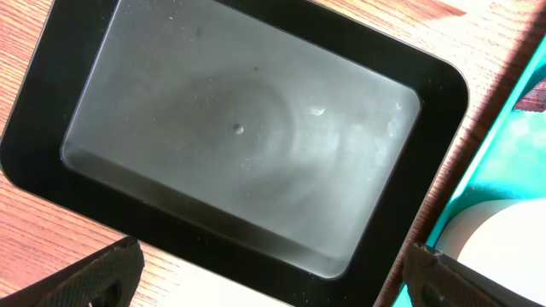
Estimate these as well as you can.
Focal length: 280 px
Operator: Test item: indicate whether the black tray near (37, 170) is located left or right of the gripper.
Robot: Should be left.
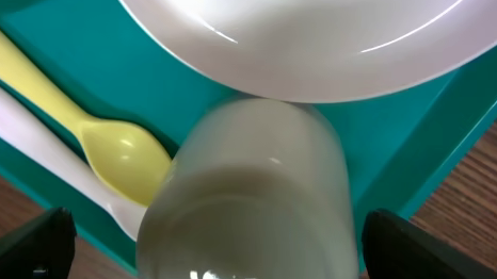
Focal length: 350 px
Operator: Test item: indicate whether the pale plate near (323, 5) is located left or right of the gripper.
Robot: Should be right.
